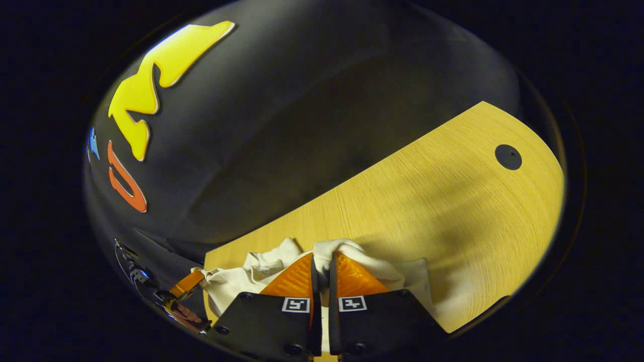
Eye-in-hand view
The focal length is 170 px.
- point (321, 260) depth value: 12.0 centimeters
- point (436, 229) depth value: 15.7 centimeters
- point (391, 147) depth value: 26.6 centimeters
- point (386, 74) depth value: 16.6 centimeters
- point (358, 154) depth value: 27.0 centimeters
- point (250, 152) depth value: 24.3 centimeters
